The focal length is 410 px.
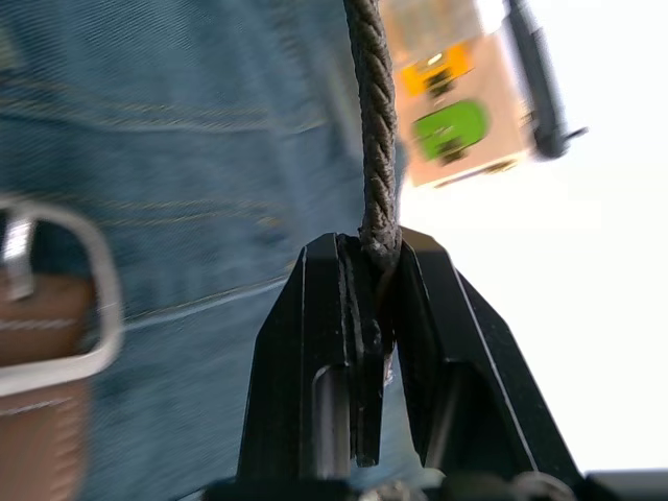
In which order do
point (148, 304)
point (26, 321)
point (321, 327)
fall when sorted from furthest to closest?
point (148, 304) > point (26, 321) > point (321, 327)

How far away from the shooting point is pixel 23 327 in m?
0.094

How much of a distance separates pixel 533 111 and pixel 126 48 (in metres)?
0.417

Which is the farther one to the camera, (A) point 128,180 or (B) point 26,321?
(A) point 128,180

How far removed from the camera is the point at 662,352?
19.39 inches

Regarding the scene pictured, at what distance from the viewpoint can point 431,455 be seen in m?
0.067

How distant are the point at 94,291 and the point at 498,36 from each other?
0.402 m

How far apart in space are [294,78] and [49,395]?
23.9 centimetres

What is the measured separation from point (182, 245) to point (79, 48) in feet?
0.248

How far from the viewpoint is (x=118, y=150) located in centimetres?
13.8

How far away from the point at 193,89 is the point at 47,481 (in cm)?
15.6

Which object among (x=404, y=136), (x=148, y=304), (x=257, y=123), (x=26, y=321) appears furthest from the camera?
(x=404, y=136)

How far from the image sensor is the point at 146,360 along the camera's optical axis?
4.93 inches

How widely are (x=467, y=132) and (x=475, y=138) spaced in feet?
0.038

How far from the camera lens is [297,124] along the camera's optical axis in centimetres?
26.0

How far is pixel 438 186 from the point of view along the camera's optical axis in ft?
1.551

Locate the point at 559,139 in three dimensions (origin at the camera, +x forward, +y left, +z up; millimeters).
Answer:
(443, -247, 114)

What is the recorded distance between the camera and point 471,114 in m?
0.450

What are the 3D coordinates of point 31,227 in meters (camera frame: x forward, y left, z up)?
(0.104, 0.077, 0.004)

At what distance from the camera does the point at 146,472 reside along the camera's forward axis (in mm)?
119

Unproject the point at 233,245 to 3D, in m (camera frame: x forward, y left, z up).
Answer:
(0.171, 0.042, -0.001)

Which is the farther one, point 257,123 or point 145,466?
point 257,123
